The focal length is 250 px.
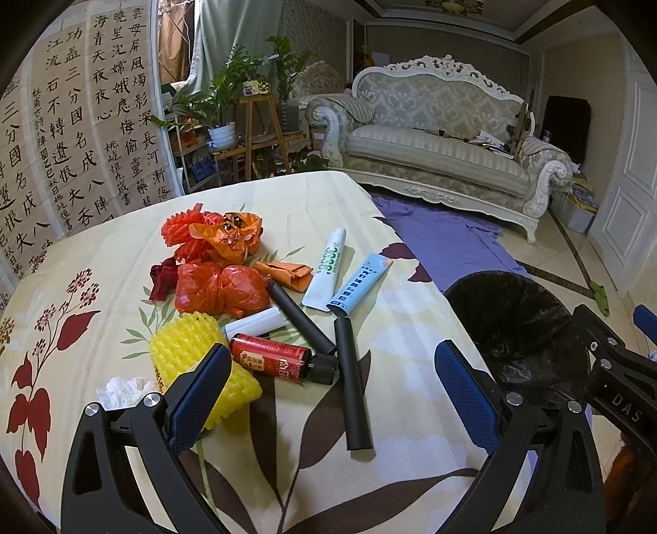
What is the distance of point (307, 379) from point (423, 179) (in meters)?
1.614

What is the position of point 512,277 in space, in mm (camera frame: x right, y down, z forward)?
(288, 3, 327)

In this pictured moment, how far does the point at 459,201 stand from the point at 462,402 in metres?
1.671

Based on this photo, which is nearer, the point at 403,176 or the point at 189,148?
the point at 189,148

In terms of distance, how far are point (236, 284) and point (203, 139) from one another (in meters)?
1.487

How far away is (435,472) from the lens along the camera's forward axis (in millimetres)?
107

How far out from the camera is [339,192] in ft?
1.191

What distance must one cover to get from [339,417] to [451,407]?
0.075 m

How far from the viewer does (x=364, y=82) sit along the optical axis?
174.2 centimetres

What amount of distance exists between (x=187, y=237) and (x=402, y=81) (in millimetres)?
2268

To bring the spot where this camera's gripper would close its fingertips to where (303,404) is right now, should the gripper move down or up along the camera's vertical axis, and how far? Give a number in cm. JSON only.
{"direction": "down", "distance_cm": 4.7}

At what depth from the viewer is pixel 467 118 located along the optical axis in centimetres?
152.4

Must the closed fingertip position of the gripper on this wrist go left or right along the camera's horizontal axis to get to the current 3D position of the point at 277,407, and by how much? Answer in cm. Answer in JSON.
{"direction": "left", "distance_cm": 3.5}

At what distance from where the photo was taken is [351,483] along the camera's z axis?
0.107m

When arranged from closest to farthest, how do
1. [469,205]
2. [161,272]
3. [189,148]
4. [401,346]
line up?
1. [401,346]
2. [161,272]
3. [189,148]
4. [469,205]

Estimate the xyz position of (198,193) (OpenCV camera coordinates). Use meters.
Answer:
(-0.240, -0.149, 0.391)

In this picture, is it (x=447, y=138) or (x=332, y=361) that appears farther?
(x=447, y=138)

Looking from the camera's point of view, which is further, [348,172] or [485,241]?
[348,172]

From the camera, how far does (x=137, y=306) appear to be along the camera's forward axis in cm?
20.0

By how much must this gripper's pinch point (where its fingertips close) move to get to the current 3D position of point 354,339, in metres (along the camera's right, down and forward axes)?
(0.017, 0.012, 0.051)

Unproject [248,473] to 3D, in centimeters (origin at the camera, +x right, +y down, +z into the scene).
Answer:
(-5.0, 11.7, 10.9)

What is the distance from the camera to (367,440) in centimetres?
12.2

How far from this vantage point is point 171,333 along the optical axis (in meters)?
0.121

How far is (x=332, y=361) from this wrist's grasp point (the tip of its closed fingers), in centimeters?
2.8

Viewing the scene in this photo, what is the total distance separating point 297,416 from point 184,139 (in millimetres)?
1576

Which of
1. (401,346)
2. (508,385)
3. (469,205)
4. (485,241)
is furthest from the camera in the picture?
(469,205)

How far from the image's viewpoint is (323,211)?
0.319 m
